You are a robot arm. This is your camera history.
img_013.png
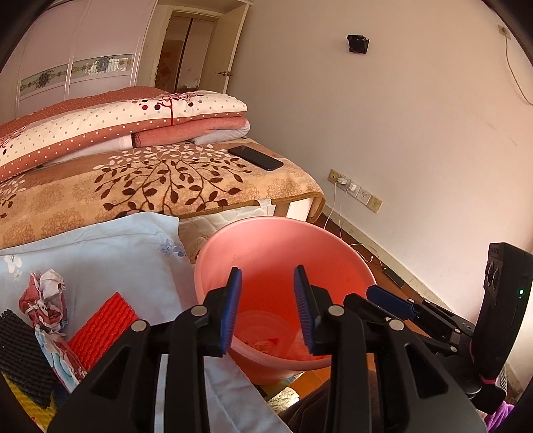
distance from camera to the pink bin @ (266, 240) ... 31.9 cm
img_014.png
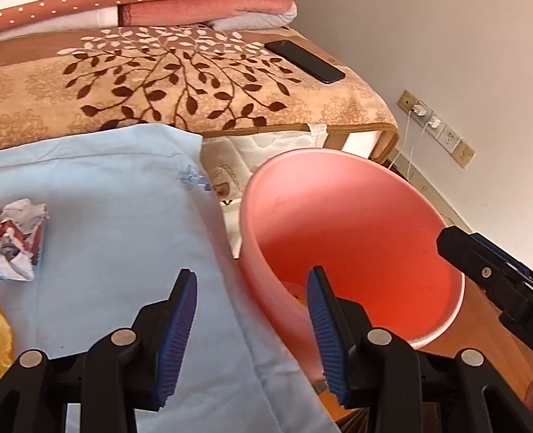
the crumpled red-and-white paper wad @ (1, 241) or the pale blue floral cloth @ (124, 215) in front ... the crumpled red-and-white paper wad
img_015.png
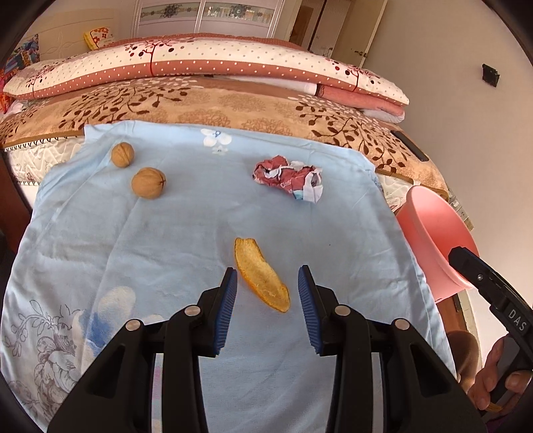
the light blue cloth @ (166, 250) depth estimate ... 16.7 cm
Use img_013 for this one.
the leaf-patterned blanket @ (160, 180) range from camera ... 36.4 cm
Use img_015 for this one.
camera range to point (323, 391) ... 11.5 cm
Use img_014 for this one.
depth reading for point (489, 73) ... 92.5 cm
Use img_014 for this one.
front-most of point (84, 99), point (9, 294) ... point (9, 294)
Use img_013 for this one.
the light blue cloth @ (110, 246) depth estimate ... 21.5 cm
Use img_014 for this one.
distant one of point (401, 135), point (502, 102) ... point (401, 135)
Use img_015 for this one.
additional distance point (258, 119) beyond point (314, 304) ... 28.3 cm
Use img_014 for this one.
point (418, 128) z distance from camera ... 126.2 cm
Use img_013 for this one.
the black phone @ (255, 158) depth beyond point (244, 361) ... 37.1 cm
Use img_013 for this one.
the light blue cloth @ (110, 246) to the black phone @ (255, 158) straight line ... 41.6 cm
